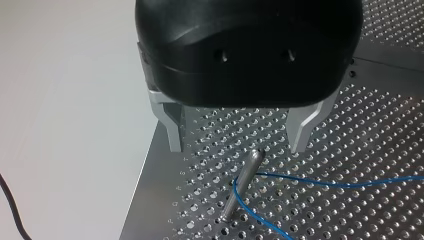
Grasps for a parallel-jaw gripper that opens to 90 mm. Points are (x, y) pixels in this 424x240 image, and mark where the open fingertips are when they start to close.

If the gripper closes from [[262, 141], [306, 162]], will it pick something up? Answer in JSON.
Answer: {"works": false, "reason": "misses"}

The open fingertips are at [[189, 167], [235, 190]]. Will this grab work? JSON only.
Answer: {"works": false, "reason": "misses"}

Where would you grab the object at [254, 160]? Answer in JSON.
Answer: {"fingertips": [[242, 145], [261, 196]]}

